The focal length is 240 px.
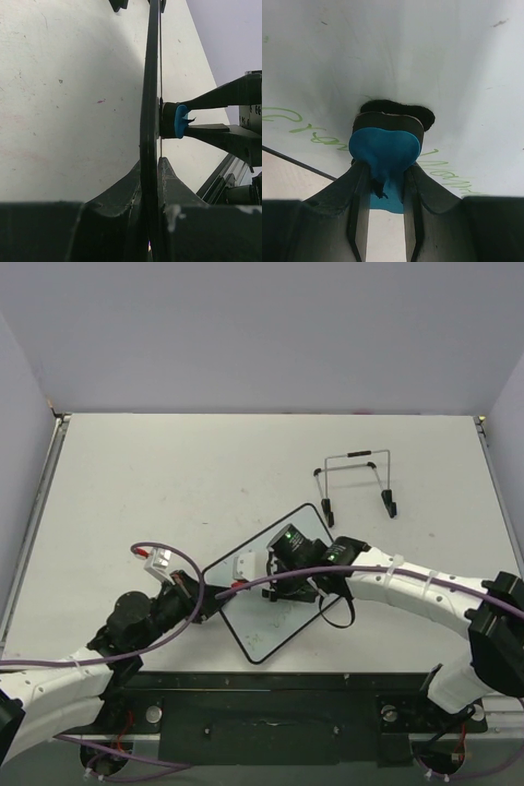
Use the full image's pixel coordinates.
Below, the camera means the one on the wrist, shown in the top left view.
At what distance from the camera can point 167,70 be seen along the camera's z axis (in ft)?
1.545

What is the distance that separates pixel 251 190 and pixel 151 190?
0.465 metres

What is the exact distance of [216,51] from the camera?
0.716 metres

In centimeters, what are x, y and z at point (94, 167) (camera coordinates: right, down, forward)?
(-3.9, 4.0, 26.4)

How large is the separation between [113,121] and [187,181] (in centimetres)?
18.7

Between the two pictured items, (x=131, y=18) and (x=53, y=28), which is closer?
(x=53, y=28)

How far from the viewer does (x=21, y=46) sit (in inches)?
9.52

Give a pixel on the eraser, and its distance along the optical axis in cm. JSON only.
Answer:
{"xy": [177, 119], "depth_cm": 22.7}

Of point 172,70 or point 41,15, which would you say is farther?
point 172,70

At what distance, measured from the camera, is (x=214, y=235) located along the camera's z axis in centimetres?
2.9

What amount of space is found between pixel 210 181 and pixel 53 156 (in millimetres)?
359

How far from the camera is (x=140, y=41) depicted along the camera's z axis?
16.62 inches

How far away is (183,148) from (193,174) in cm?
5.3

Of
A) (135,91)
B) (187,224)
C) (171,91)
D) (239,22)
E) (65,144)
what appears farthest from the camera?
(239,22)

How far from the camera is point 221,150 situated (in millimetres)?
589

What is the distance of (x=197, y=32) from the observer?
70.4cm

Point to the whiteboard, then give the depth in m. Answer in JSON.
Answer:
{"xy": [151, 82], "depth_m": 0.102}

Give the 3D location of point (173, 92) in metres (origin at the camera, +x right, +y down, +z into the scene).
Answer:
(0.086, -0.077, 0.467)

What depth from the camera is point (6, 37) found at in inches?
9.15
